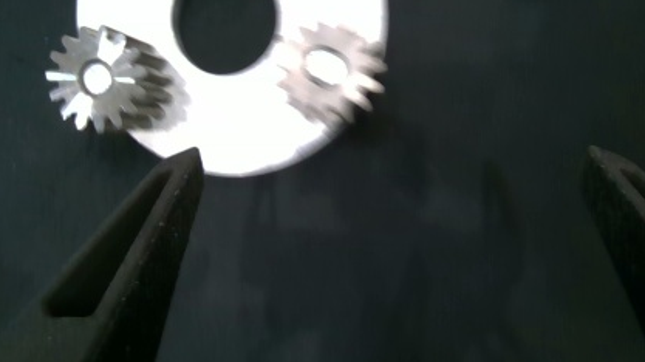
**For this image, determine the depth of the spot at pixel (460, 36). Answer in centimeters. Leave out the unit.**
22.2

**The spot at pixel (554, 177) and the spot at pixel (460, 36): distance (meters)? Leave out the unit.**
0.077

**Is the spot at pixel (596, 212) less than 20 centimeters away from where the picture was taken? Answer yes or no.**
Yes.

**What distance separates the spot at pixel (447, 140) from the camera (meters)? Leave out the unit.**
0.227

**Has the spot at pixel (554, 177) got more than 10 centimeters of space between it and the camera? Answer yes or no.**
Yes.

